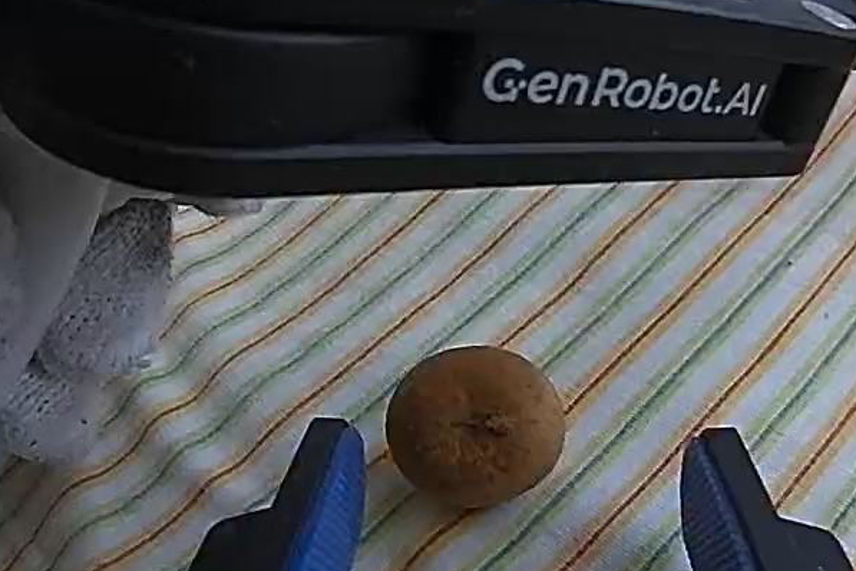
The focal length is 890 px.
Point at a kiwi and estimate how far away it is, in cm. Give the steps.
Position in the image: (472, 415)
Edge pixels: (386, 428), (565, 428)
Apparent size = 565 - 386 = 179 px
Real size ≈ 2.7 cm
Depth = focal length · real size / apparent size = 890 · 2.7 / 179 = 13.4 cm
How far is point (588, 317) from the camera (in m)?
0.159
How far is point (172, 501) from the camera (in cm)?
14.5
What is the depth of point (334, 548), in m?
0.099
